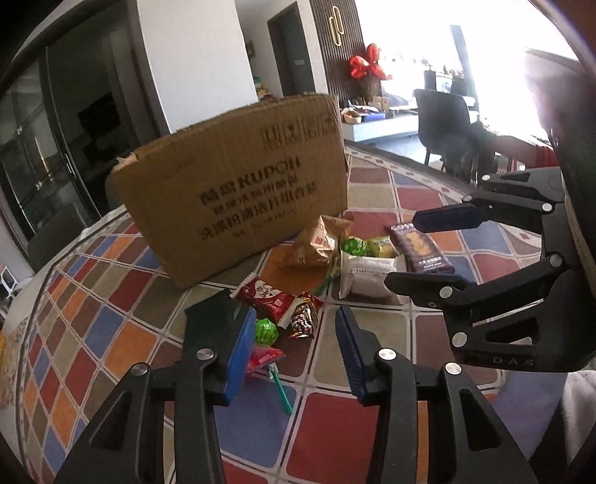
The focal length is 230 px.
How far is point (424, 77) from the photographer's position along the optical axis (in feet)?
7.469

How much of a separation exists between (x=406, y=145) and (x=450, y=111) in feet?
5.812

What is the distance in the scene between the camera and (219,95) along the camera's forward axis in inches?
43.59

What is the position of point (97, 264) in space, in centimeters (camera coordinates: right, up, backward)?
(-39.6, -2.2, -33.3)

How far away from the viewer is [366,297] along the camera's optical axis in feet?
0.631

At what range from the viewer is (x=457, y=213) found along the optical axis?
0.121 m

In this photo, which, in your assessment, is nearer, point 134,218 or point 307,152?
point 134,218

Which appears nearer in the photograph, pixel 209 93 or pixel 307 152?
pixel 307 152

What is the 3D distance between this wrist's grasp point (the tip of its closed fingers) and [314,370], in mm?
59

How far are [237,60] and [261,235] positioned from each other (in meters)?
1.442

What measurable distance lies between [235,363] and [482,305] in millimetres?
106

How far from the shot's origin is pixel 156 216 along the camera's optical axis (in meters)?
0.174

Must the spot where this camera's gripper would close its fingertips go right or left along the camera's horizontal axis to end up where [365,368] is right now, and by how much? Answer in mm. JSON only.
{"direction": "right", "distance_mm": 25}

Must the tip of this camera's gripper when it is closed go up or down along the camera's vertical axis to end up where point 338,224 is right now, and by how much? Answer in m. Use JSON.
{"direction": "up", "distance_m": 0.062}

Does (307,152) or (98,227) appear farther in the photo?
(98,227)

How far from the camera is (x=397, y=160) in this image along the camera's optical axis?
39.3 cm

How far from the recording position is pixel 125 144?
2323 millimetres

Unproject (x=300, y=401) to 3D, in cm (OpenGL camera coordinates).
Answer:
(0.4, -10.4, -13.7)

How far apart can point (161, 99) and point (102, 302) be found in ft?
4.201

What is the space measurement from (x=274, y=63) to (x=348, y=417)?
12.681 feet

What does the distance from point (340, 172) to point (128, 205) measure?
0.724 feet

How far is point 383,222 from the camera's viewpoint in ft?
0.863

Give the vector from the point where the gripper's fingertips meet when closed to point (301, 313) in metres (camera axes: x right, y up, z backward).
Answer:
(0.005, -0.011, -0.039)

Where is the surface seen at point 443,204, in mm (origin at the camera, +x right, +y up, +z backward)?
(210, 69, -271)

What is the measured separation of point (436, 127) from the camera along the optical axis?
102.4 centimetres

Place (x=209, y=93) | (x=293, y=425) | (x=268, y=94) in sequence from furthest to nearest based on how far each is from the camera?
(x=268, y=94) → (x=209, y=93) → (x=293, y=425)

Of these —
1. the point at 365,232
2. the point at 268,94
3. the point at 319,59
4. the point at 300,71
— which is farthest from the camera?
the point at 268,94
